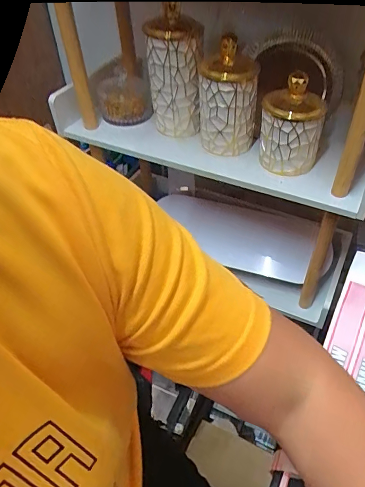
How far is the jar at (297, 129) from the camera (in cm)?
70.5
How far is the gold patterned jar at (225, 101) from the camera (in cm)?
75.0
